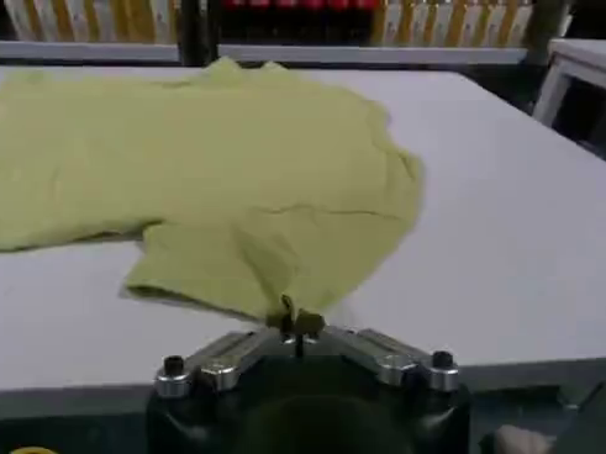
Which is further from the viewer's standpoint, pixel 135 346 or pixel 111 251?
pixel 111 251

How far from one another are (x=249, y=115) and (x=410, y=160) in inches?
7.74

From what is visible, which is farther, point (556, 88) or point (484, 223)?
point (556, 88)

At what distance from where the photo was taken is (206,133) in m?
0.438

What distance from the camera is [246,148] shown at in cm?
41.3

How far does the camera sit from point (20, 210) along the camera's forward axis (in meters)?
0.301

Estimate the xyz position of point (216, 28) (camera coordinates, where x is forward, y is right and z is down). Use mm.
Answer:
(1087, -232, -528)

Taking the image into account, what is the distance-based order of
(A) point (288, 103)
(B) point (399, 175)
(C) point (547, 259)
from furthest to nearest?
(A) point (288, 103) > (B) point (399, 175) > (C) point (547, 259)

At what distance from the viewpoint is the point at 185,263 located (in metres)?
0.260

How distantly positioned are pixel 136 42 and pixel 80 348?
43.55 inches

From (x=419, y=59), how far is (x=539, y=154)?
2.766 ft

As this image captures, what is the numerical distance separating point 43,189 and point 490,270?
0.350 meters

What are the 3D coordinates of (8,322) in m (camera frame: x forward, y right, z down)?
(0.216, -0.163, 0.053)

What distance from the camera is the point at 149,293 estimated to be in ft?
0.795

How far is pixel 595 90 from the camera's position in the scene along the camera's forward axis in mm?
2201

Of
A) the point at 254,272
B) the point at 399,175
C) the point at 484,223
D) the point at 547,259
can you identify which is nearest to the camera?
the point at 254,272

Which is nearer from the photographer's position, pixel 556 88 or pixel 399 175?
pixel 399 175

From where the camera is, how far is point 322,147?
428 mm

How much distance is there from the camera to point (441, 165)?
1.370ft

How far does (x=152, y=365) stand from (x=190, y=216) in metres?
0.132

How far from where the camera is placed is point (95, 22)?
106.0 cm

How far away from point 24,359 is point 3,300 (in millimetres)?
53

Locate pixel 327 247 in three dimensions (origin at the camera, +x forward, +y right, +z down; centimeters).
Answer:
(29.1, 1.7, 1.4)
